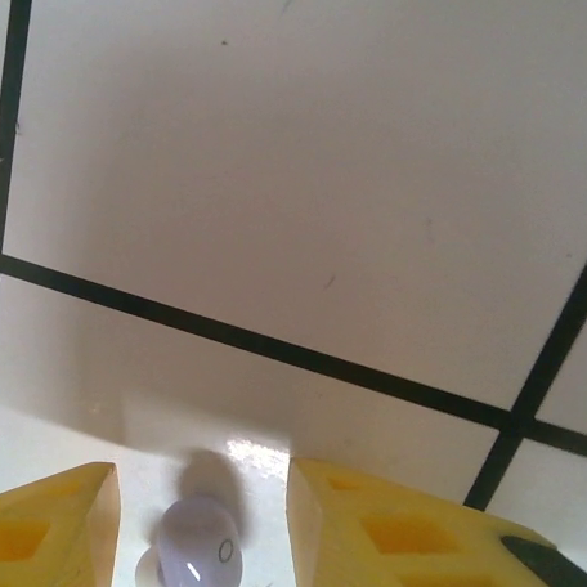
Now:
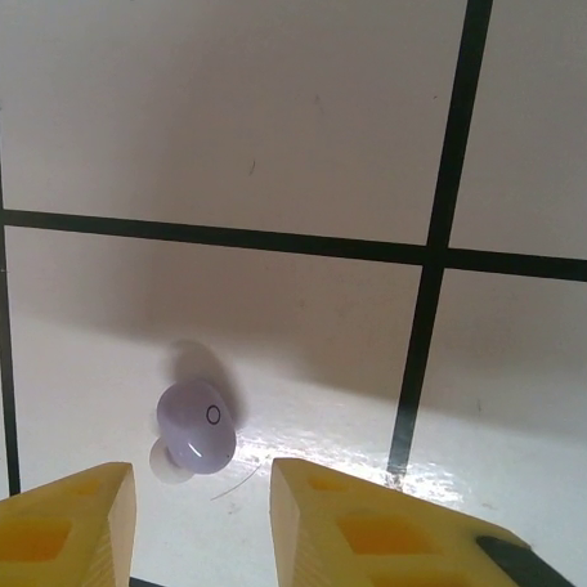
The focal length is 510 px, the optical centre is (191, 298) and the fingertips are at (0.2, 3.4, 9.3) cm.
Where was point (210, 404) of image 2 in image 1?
[224, 537]
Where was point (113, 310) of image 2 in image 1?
[114, 398]
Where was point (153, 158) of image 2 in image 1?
[203, 240]
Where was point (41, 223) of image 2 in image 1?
[45, 281]
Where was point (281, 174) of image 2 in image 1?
[360, 296]
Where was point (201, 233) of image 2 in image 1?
[237, 335]
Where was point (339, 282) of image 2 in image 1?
[398, 427]
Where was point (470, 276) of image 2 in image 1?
[551, 452]
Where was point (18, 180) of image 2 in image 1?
[26, 225]
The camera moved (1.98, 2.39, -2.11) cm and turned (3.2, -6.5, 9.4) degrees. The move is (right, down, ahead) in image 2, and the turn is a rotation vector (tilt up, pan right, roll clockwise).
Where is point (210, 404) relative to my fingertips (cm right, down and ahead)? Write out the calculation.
Match in image 1: (224, 537)
Lens distortion: small
Corrected for the turn = (224, 537) rotated by (-3.2, 6.5, -9.4) degrees = (327, 564)
Parallax in y = 564 - 404 = 160 px
Pixels from centre = 564 - 298 = 266 px
Depth = (focal length · move down - pixels from centre · move ahead) / parallax = (510 · 2.39 - 266 · (-2.11)) / 160 = (1218.9 - (-561.26)) / 160 = 1780.16 / 160 = 11.1 cm
Right of the camera = (x - centre x) · depth / focal length = (210 - 191) · 11.1 / 510 = 0.4 cm
Down from the camera = (y - centre y) · depth / focal length = (404 - 298) · 11.1 / 510 = 2.3 cm
From the fingertips = (right, down, depth) - fingertips = (0.4, 2.3, 11.1) - (0.2, 3.4, 9.3) = (0.2, -1.1, 1.8) cm
If I closed now, would that point be between the fingertips? no
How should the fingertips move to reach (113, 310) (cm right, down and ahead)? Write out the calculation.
Match in image 1: (114, 398)
Lens distortion: small
Corrected for the turn = (114, 398) rotated by (-3.2, 6.5, -9.4) degrees = (191, 433)
Parallax in y = 433 - 310 = 123 px
Pixels from centre = 433 - 298 = 135 px
Depth = (focal length · move down - pixels from centre · move ahead) / parallax = (510 · 2.39 - 135 · (-2.11)) / 123 = (1218.9 - (-284.85)) / 123 = 1503.75 / 123 = 12.2 cm
Right of the camera = (x - centre x) · depth / focal length = (113 - 191) · 12.2 / 510 = -1.9 cm
Down from the camera = (y - centre y) · depth / focal length = (310 - 298) · 12.2 / 510 = 0.3 cm
From the fingertips = (right, down, depth) - fingertips = (-1.9, 0.3, 12.2) - (0.2, 3.4, 9.3) = (-2.1, -3.1, 2.9) cm
If I closed now, would that point be between the fingertips? no
